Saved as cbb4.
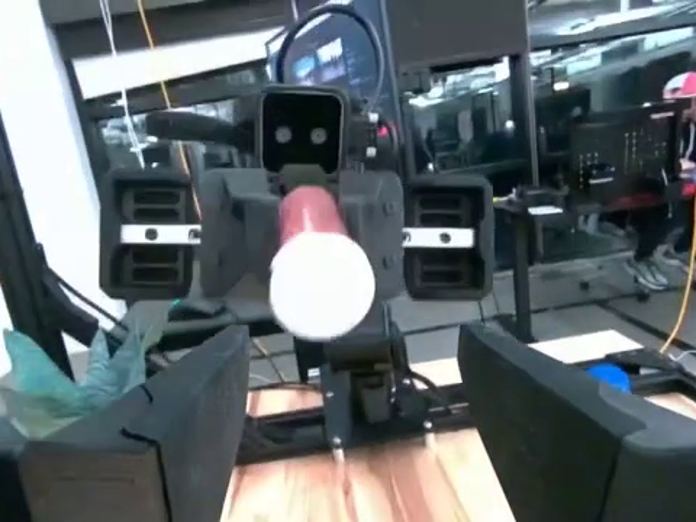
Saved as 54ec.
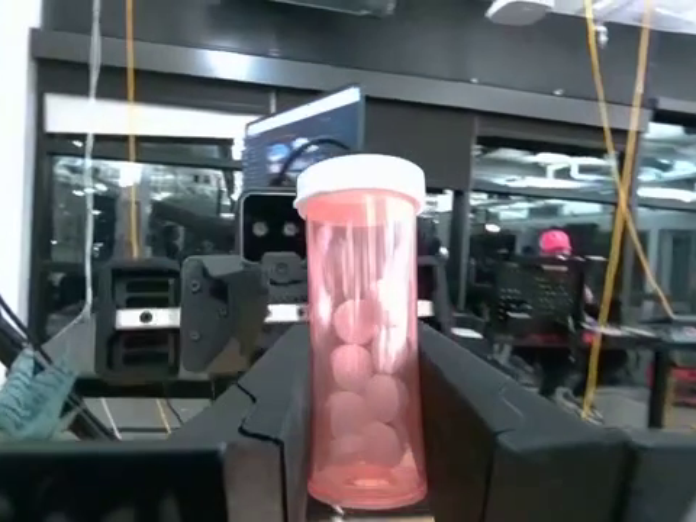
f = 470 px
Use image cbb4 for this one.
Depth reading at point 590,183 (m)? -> approximately 2.01 metres
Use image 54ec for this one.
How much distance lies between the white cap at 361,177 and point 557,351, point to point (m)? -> approximately 2.54 metres
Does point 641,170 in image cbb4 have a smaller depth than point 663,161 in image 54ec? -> yes
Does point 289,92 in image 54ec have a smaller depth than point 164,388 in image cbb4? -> no
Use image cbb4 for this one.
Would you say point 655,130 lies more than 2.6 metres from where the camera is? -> no
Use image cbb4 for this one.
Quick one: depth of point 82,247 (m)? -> approximately 3.17 metres
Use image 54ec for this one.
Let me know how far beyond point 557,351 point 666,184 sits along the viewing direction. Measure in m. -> approximately 1.59 metres
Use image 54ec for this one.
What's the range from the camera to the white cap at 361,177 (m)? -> approximately 0.09 metres
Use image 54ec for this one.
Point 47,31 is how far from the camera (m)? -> approximately 2.99 metres
